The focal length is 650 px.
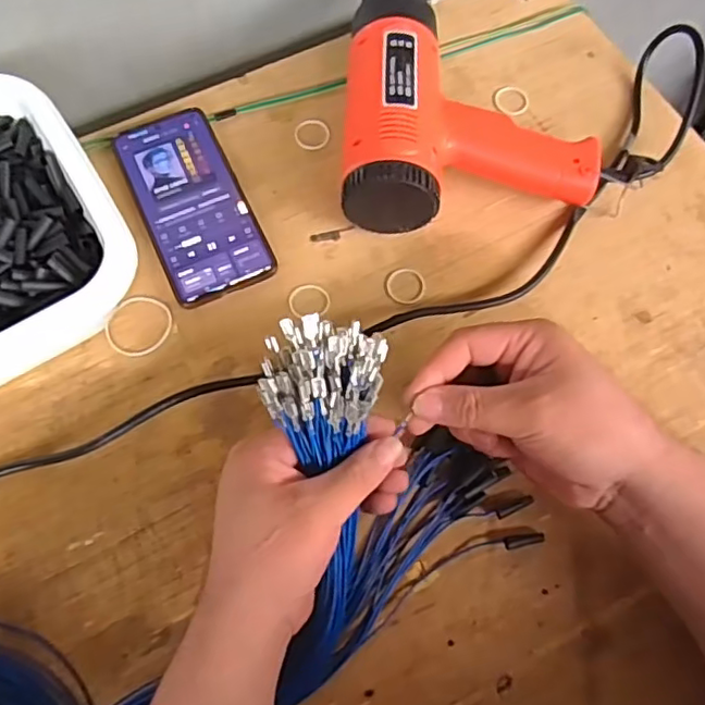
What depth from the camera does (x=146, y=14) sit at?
1.773 ft

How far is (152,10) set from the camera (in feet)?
1.781

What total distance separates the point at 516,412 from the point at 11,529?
0.322 meters

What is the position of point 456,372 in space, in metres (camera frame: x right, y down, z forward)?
(0.059, 0.011, 0.368)

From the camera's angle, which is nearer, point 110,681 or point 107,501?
point 110,681

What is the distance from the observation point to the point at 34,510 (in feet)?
1.379

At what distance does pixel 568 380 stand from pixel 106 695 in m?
0.319

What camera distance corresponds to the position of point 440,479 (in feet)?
1.407

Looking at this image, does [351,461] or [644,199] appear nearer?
[351,461]

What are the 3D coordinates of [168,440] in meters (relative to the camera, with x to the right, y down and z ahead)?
(-0.124, 0.059, 0.439)

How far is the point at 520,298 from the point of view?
0.482 meters

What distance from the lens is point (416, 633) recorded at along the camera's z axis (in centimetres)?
39.5

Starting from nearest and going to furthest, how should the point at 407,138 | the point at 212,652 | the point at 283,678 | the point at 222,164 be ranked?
the point at 212,652, the point at 283,678, the point at 407,138, the point at 222,164

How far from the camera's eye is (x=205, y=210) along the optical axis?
0.498 metres

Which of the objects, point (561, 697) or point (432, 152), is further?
point (432, 152)

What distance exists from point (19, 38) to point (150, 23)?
0.104m

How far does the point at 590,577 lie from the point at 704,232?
0.287 meters

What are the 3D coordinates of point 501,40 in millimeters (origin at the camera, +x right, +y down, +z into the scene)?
(132, -276, 578)

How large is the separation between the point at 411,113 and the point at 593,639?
36.4 centimetres

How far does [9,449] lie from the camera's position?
1.430ft

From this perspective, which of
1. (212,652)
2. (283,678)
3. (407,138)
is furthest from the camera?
(407,138)

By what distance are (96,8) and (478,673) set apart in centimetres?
55.0

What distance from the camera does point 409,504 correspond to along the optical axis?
422 millimetres
